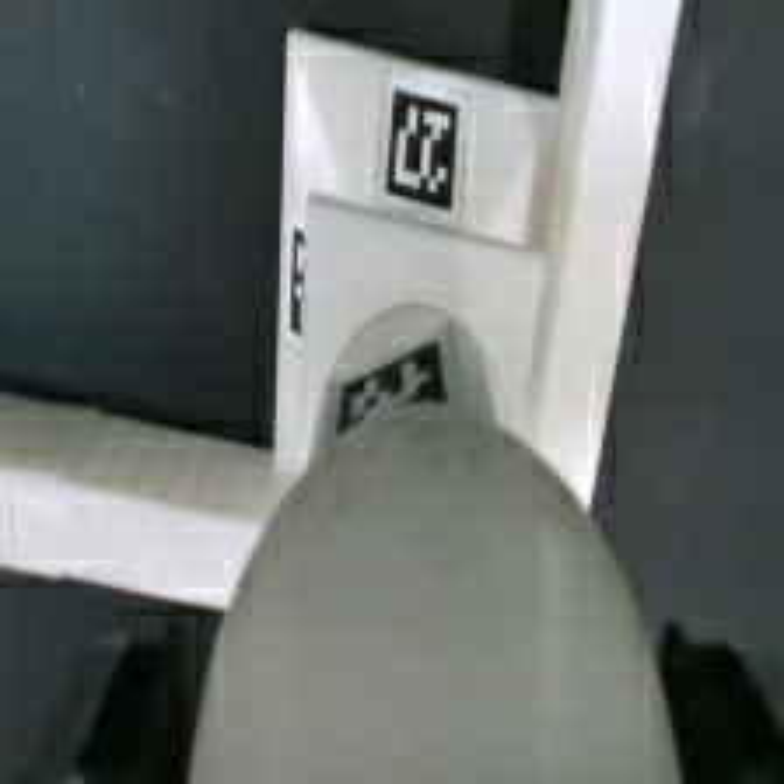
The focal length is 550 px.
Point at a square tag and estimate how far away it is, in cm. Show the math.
Location: (421, 127)
Opposite edges: (383, 147), (464, 153)
Size in the image = sqrt((464 - 383)^2 + (153 - 147)^2) = 81 px
Physical size ≈ 2.5 cm
Depth = focal length * physical size / size in the image = 550 * 2.5 / 81 = 17.0 cm
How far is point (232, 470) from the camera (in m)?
0.198
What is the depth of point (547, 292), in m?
0.173
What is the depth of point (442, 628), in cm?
7.0
